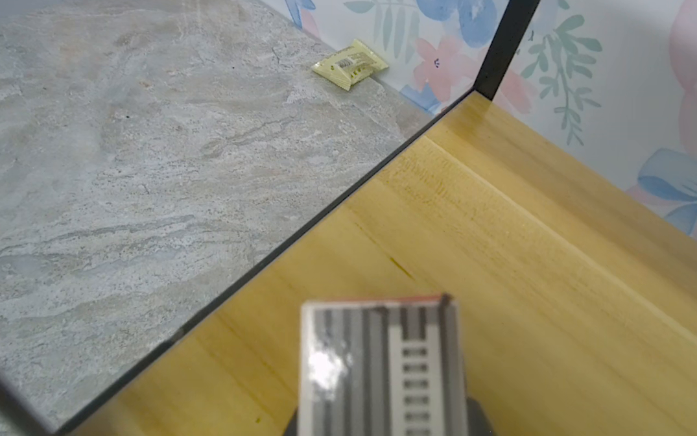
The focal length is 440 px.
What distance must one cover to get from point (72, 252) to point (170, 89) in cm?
17.8

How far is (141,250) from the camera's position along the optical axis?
0.330m

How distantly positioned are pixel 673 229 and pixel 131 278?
1.059 ft

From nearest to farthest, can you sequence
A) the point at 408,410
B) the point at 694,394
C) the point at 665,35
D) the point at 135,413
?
the point at 408,410 → the point at 135,413 → the point at 694,394 → the point at 665,35

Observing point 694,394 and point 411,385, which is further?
point 694,394

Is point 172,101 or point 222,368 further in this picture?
point 172,101

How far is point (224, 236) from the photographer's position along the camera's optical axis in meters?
0.348

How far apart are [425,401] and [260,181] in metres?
0.335

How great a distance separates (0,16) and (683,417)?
66.2 cm

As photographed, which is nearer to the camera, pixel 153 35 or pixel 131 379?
pixel 131 379

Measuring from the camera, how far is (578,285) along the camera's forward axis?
15.6 centimetres

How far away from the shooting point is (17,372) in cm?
27.4

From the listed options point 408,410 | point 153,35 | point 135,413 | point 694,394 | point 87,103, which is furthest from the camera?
point 153,35

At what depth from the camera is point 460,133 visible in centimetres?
19.4

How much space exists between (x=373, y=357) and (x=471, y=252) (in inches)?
3.70

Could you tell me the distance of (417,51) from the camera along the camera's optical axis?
487 mm

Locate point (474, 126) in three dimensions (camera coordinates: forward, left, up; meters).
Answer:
(0.200, -0.060, 0.041)

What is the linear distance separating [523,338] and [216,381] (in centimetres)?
9.1

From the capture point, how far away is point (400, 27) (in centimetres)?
48.3

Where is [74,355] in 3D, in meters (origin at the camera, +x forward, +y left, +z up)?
(0.284, 0.161, -0.074)

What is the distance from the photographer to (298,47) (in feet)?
1.679

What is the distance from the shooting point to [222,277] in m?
0.329

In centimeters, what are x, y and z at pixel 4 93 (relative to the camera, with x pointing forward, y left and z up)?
(38.8, 28.8, 10.1)
